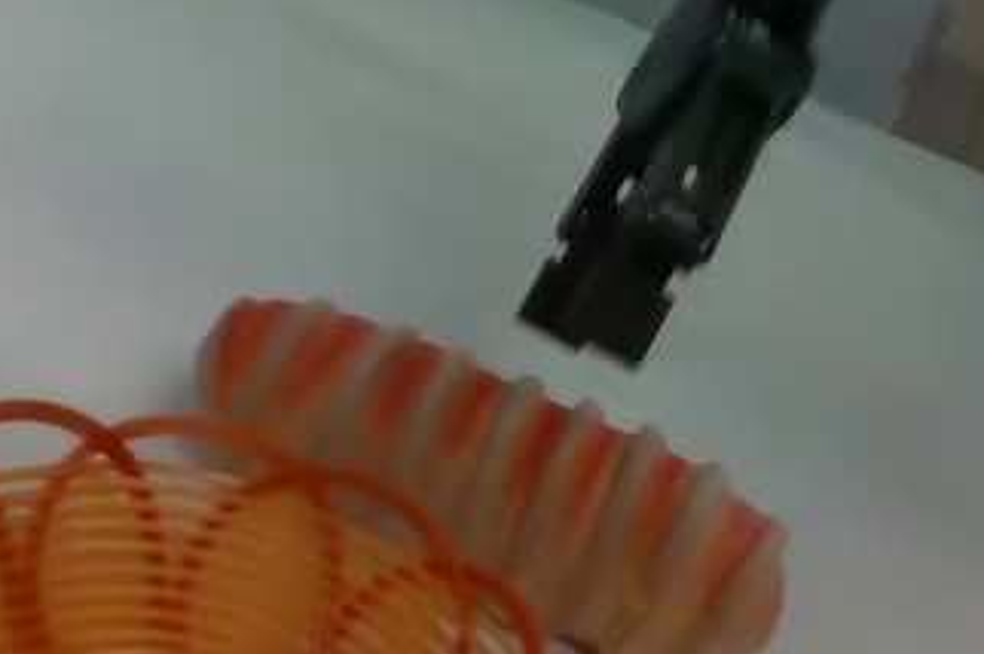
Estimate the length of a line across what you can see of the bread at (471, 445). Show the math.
Actual size ≈ 13.3 cm
Edges: (245, 300), (770, 637)
Size in pixels = √((770 - 245)² + (637 - 300)²) = 624 px
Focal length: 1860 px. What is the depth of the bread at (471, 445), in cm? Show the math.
Depth = focal length · actual size / size in pixels = 1860 · 13.3 / 624 = 39.6 cm
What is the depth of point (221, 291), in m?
0.486
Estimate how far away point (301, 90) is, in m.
0.627
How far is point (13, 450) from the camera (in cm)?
39.5
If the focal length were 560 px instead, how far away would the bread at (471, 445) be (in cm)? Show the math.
Depth = focal length · actual size / size in pixels = 560 · 13.3 / 624 = 11.9 cm
